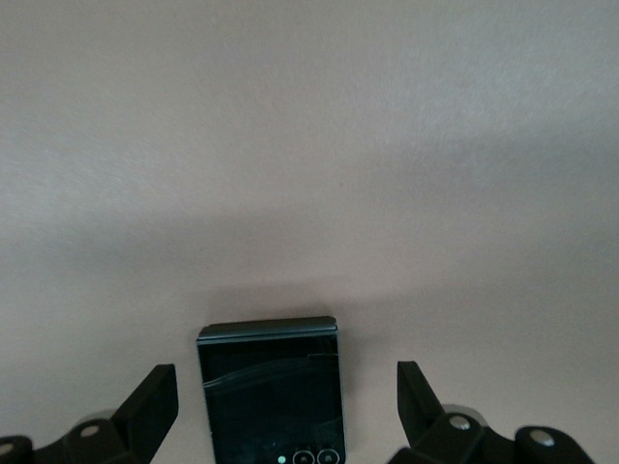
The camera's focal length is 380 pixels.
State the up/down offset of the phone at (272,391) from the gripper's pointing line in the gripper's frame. Down: 1.9 cm
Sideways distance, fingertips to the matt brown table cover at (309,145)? Right: 1.0 cm
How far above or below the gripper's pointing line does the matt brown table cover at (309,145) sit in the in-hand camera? Up: 10.0 cm
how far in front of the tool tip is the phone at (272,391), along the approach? 1.5 cm
